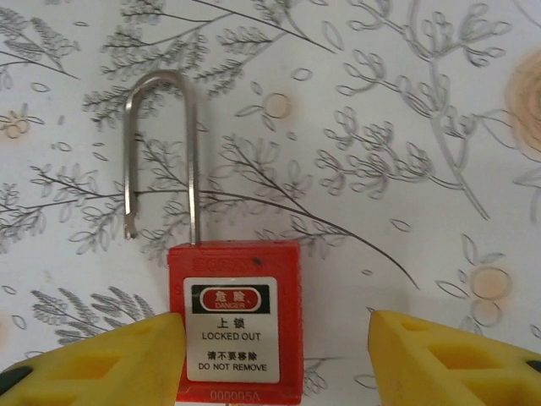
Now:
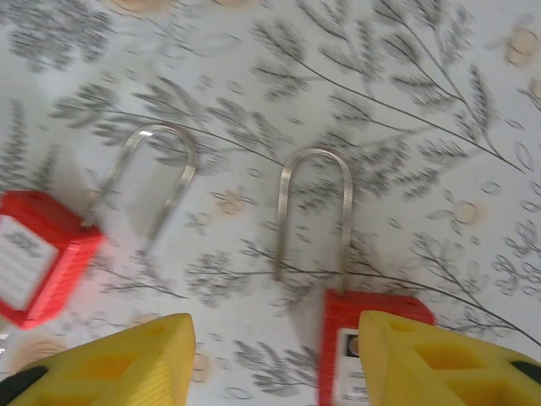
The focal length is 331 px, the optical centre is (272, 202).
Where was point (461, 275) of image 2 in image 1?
[280, 178]
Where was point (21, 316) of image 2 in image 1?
out of view
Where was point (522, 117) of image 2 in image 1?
out of view
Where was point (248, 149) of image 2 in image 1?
[30, 61]
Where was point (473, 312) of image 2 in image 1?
[300, 221]
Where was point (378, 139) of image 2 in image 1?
[173, 34]
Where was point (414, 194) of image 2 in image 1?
[219, 90]
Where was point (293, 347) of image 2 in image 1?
[100, 290]
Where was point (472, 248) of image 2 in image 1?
[289, 145]
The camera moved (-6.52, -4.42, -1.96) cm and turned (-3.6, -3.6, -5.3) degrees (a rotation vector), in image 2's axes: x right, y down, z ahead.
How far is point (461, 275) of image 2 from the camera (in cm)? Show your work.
Same point in image 1: (280, 178)
Lens distortion: small
Without the rotation = (280, 178) rotated by (3.6, 3.6, 5.3) degrees = (304, 159)
Disparity in x = 304 − 461 = -157 px
Pixels from centre = 304 − 272 = 32 px
Depth = (focal length × move right − pixels from centre × move ahead) ÷ disparity = (331 × (-6.52) − 32 × (-1.96)) ÷ (-157) = (-2158.12 − (-62.72)) ÷ (-157) = -2095.4 ÷ (-157) = 13.3 cm
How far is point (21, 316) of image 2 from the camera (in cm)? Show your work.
Same point in image 1: out of view, so can't triangulate
Depth ≈ 13.2 cm
